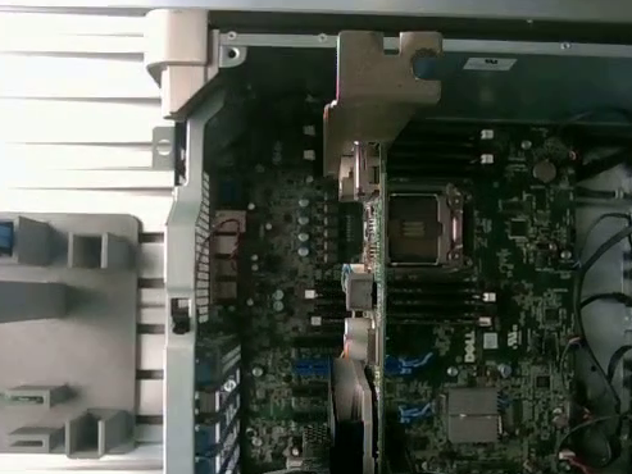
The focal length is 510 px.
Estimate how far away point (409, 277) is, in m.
0.426
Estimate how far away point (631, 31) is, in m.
0.288
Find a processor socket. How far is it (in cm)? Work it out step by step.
Position in the image: (426, 226)
Edge pixels: (424, 191), (424, 265)
Size in pixels = 265 - 191 = 74 px
Real size ≈ 6.3 cm
Distance = focal length * real size / size in pixels = 510 * 6.3 / 74 = 43.4 cm
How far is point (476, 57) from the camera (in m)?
0.306
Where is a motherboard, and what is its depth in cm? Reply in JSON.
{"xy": [480, 205], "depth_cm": 43.1}
